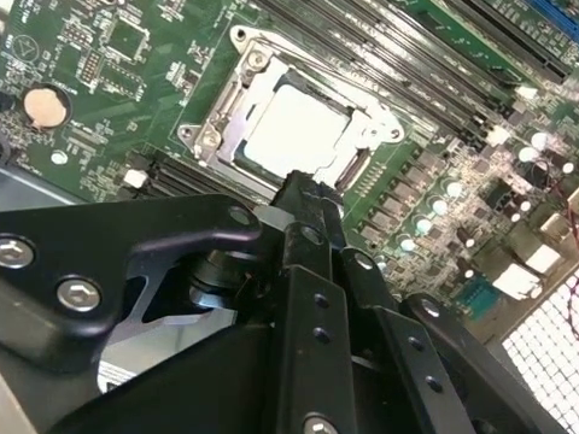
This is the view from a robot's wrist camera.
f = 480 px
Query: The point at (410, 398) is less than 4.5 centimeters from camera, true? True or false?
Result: False.
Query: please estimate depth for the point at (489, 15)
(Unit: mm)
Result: 226 millimeters.
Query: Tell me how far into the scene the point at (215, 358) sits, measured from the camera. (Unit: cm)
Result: 7.5 centimeters.
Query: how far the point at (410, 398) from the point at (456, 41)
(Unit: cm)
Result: 19.2 centimeters.
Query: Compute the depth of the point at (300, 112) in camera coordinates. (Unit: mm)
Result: 239 millimeters.
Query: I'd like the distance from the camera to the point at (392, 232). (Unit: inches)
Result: 11.1 inches.
